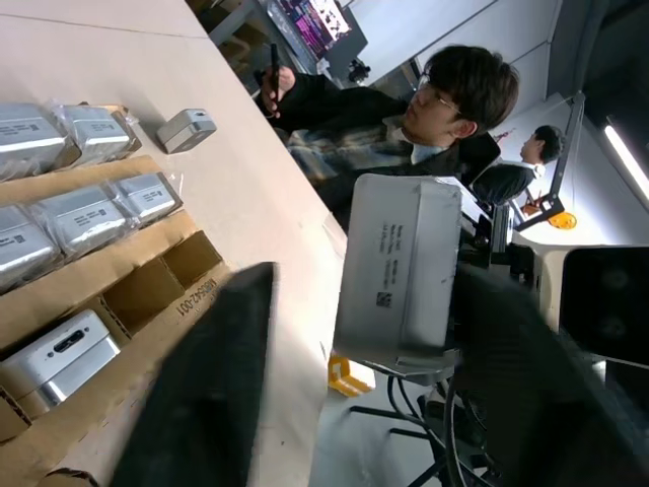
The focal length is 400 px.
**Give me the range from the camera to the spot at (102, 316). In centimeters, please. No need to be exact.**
17 cm

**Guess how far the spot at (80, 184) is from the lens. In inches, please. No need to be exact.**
8 in

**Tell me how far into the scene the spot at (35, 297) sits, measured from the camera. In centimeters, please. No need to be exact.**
16 cm

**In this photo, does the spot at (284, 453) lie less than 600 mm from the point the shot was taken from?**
Yes

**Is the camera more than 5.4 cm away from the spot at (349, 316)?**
Yes

